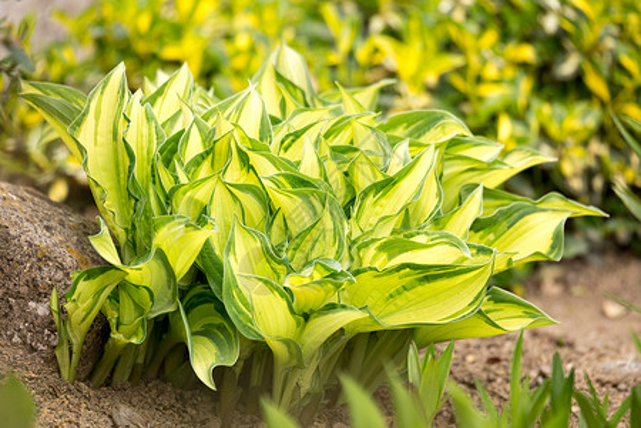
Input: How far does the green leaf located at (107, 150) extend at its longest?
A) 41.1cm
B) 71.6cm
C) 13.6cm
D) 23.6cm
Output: C
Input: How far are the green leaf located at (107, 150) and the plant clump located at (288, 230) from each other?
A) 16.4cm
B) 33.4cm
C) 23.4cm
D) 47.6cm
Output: A
